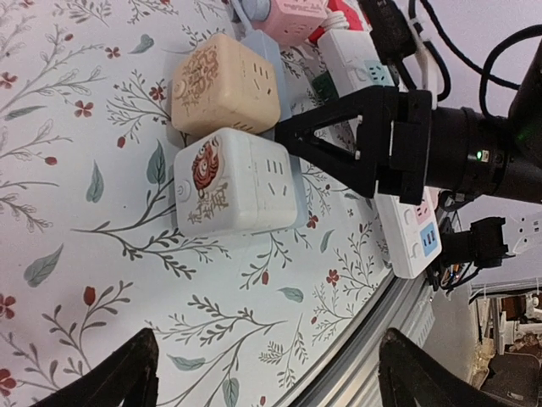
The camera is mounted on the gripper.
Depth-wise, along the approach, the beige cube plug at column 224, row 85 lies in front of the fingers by 11.1 centimetres.
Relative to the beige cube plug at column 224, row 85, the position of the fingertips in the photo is lower.
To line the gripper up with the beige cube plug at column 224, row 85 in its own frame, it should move 2.6 centimetres to the left and 8.1 centimetres up.
